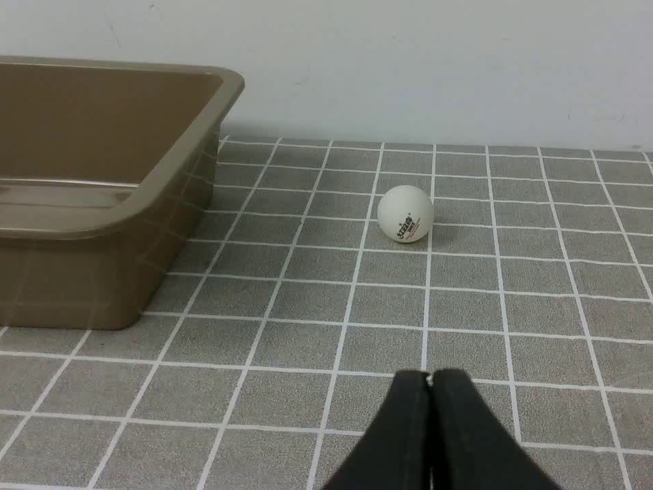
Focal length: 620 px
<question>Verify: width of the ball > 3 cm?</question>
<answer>yep</answer>
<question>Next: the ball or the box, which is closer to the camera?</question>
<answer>the box</answer>
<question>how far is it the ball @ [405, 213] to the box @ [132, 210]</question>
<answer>~18.9 cm</answer>
